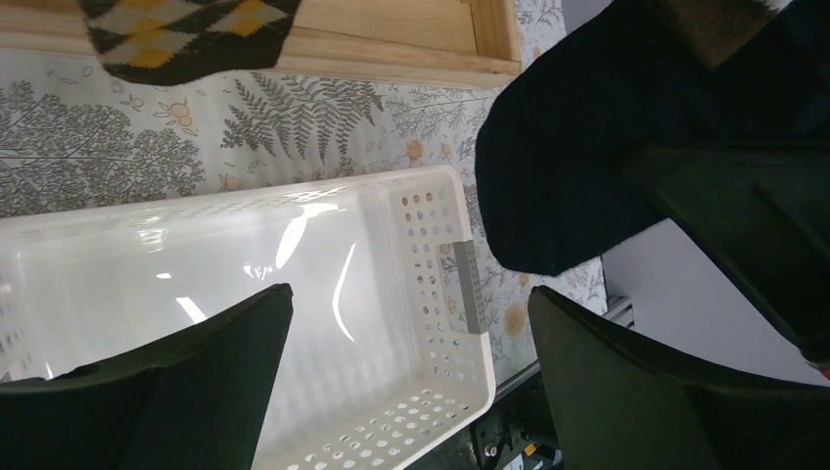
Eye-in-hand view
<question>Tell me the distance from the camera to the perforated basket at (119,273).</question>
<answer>10.4 in</answer>
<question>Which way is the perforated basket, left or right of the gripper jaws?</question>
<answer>left</answer>
